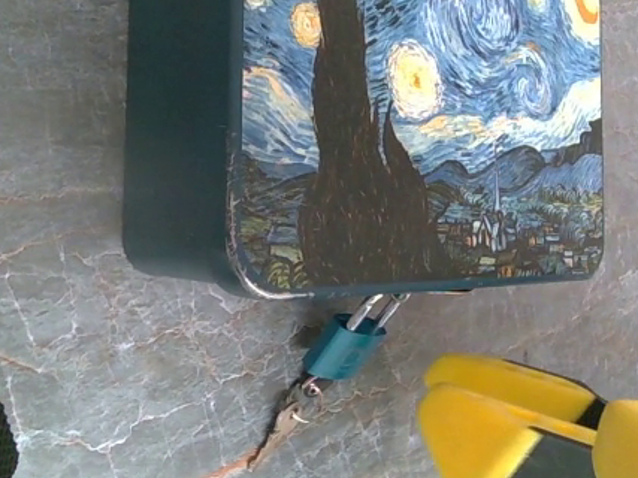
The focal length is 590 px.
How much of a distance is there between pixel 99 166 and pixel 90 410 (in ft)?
0.254

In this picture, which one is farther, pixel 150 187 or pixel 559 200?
pixel 559 200

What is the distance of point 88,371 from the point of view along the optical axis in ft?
0.603

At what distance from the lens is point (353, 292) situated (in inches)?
6.09

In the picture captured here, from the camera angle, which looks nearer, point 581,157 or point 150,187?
point 150,187

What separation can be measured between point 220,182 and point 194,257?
0.072 ft

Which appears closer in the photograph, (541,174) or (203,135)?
(203,135)

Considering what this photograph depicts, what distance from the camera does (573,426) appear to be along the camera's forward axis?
18.6cm

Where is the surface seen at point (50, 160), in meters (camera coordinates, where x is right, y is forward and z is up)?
(-0.083, 0.176, 0.024)

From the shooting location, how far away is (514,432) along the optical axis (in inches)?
6.77

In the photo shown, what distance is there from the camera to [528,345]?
340 mm

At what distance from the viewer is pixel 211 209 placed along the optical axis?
0.138 meters

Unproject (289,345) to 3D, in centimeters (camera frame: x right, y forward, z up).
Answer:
(-1.2, 23.3, -4.2)

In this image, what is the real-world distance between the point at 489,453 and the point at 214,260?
101 mm

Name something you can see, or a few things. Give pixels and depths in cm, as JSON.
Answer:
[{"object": "starry-night box", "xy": [422, 75], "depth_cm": 17.2}]

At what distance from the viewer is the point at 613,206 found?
1.336ft

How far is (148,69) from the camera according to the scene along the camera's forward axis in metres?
0.173

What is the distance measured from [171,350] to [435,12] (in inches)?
5.49
